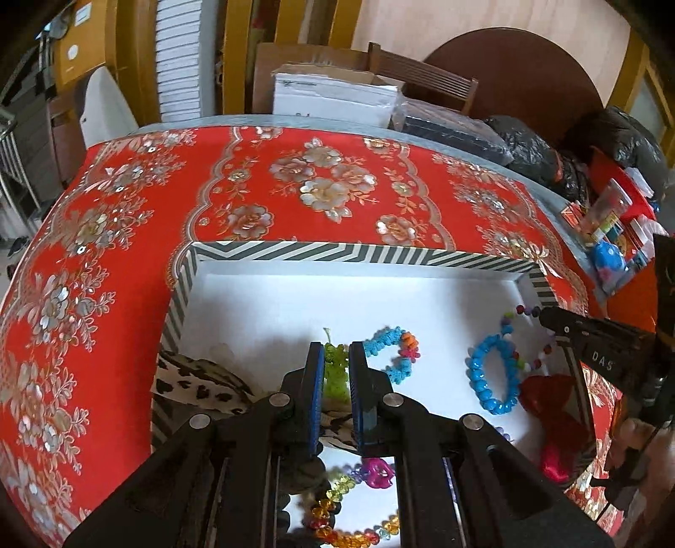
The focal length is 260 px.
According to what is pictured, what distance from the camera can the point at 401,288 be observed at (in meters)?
0.209

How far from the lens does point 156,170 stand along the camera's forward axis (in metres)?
0.256

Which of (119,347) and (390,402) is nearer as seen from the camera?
(390,402)

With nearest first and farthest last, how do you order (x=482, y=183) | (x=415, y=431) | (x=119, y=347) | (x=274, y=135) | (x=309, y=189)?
1. (x=415, y=431)
2. (x=119, y=347)
3. (x=309, y=189)
4. (x=274, y=135)
5. (x=482, y=183)

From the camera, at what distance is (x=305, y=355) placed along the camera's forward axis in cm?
16.4

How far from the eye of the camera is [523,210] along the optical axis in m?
0.371

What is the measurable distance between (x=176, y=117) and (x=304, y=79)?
2.230ft

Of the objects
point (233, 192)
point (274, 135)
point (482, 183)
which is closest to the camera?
point (233, 192)

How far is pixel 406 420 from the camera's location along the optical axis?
0.069 meters

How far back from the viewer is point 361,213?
0.864 feet

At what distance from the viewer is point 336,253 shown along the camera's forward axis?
184 mm

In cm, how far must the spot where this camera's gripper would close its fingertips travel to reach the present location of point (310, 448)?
6.6

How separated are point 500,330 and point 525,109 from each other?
3.758 ft

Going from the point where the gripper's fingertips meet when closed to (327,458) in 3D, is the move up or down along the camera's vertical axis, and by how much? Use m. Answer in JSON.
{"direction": "down", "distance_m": 0.069}

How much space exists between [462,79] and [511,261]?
2.529 feet

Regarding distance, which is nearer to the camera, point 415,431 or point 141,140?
point 415,431

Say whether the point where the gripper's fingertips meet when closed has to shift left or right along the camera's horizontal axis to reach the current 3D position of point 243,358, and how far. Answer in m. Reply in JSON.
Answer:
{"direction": "left", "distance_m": 0.061}

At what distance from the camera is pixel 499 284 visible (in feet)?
0.778

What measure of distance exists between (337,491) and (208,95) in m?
1.166

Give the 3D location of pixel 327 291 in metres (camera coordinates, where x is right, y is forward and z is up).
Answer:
(-0.008, 0.195, -0.006)

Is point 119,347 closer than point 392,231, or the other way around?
point 119,347

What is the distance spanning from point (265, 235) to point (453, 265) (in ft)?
0.550

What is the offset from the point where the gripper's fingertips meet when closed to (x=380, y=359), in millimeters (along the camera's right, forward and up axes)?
(29, 42, -18)

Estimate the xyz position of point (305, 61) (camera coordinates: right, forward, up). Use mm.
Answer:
(-101, 581, 685)

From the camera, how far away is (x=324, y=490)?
108 millimetres

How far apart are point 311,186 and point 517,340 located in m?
0.268

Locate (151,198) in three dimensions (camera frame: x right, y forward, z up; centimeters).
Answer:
(-21.1, 22.7, 9.6)
